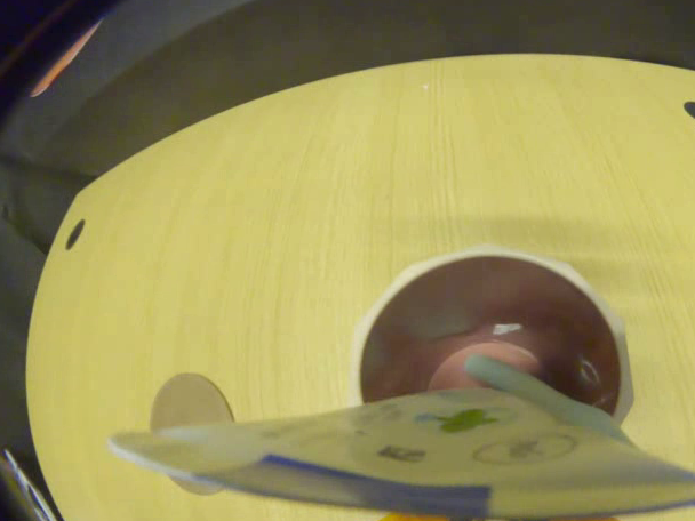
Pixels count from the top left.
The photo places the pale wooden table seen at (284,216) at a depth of 301 millimetres.
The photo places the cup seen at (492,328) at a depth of 152 millimetres.
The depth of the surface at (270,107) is 428 millimetres.
